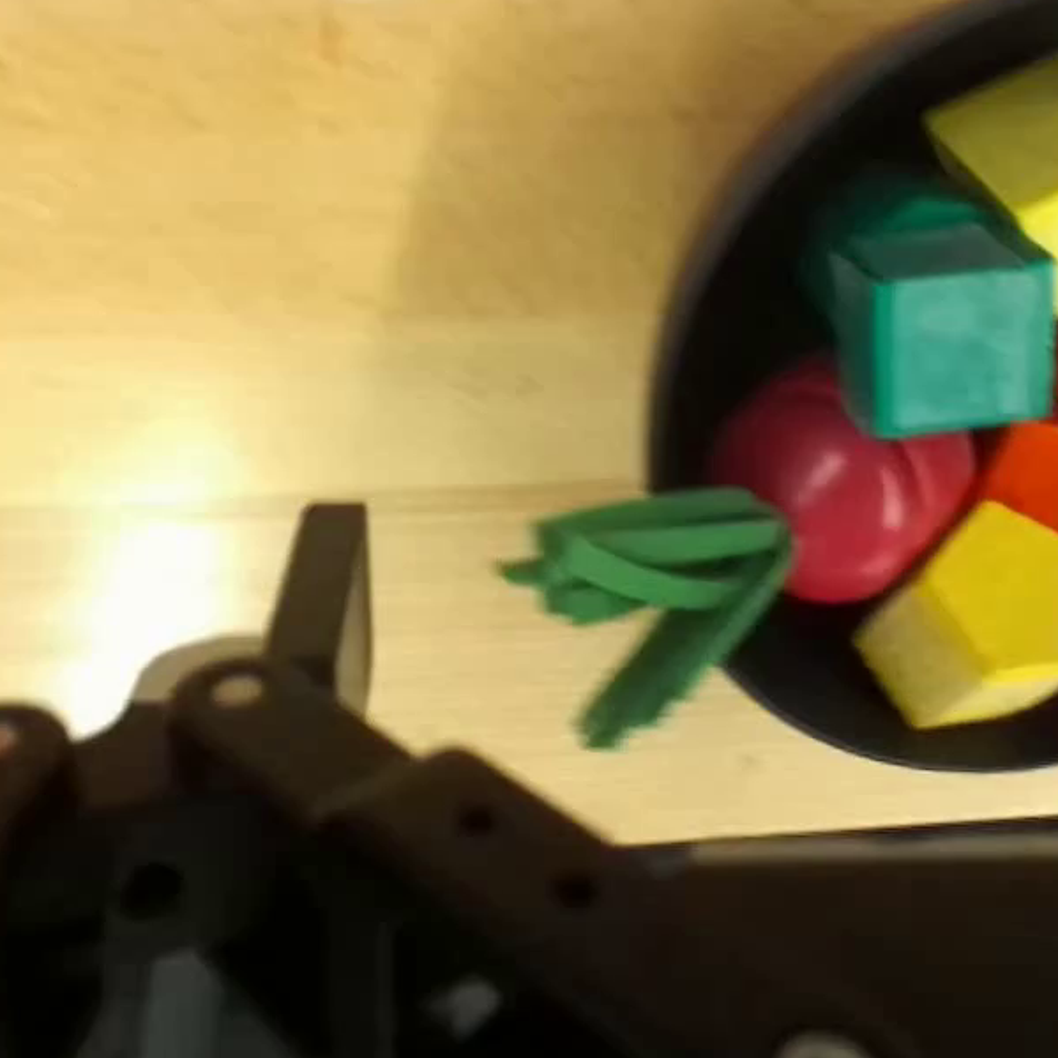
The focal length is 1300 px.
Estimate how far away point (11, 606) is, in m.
0.32
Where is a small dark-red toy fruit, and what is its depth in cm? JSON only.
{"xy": [843, 479], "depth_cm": 26.8}
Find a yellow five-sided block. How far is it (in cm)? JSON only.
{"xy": [984, 613], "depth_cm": 27.3}
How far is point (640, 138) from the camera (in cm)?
28.0
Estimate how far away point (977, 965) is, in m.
0.08
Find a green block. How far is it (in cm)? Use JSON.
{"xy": [949, 331], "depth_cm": 24.0}
